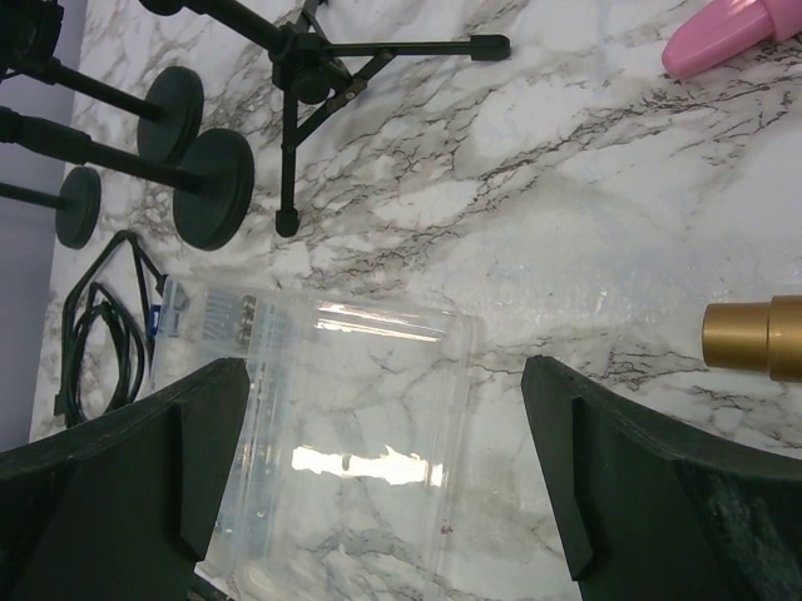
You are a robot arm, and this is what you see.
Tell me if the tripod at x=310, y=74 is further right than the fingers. No
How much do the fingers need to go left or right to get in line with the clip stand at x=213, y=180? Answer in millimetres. Left: 156 mm
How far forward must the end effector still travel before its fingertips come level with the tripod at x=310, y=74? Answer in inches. 8.3 in
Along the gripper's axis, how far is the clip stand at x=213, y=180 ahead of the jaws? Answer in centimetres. 27.3 cm
